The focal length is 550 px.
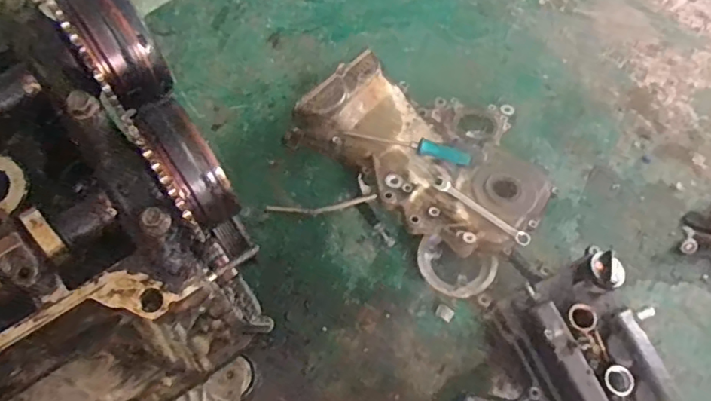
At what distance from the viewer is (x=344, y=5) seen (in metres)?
1.075

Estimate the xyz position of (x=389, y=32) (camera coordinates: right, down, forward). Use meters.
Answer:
(0.066, -0.324, 1.061)

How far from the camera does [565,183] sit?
3.013 ft

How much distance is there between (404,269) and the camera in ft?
2.792

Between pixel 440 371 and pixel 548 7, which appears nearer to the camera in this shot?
pixel 440 371

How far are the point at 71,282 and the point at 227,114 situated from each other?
27.53 inches

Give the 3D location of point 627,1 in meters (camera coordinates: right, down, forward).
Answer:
(0.542, -0.398, 1.100)

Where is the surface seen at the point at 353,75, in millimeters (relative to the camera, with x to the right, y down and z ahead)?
(-3, -204, 903)

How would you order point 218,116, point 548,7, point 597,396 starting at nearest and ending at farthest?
point 597,396 → point 218,116 → point 548,7

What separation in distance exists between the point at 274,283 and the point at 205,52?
0.471m

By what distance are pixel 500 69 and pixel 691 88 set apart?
1.143ft

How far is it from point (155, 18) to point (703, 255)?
3.430ft

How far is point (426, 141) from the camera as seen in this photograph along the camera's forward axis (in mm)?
873

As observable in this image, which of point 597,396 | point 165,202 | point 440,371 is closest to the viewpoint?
point 165,202

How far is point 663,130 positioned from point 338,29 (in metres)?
0.616

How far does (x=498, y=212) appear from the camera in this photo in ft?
2.703

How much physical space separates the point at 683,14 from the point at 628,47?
150mm

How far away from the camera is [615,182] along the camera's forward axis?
0.924 m

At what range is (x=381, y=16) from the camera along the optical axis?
1.073m

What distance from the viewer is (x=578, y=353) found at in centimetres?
69.4

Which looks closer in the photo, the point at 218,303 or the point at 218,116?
the point at 218,303

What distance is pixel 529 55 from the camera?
1040 millimetres

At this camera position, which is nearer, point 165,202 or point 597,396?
point 165,202
